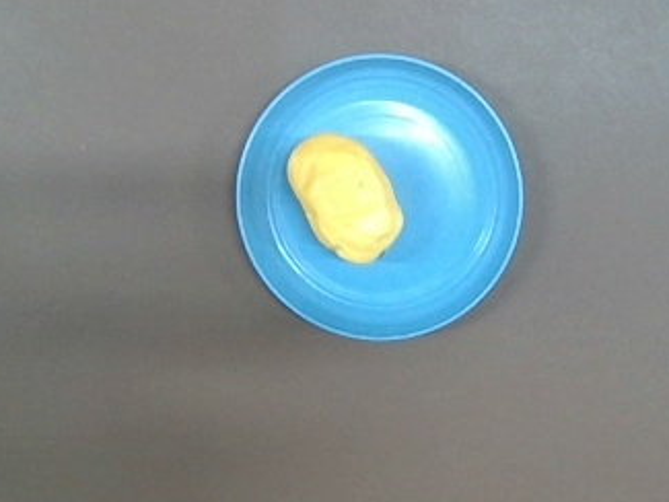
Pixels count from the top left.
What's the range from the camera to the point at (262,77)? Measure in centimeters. Roughly 56.5 cm from the viewpoint.
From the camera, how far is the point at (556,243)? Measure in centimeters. It's roughly 56.2 cm from the lens.
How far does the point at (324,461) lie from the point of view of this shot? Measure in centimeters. It's about 61.4 cm away.
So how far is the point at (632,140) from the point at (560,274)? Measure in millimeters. I'd say 106 mm.
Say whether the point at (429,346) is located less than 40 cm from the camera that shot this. no
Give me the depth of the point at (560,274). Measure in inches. Its depth is about 22.3 in.
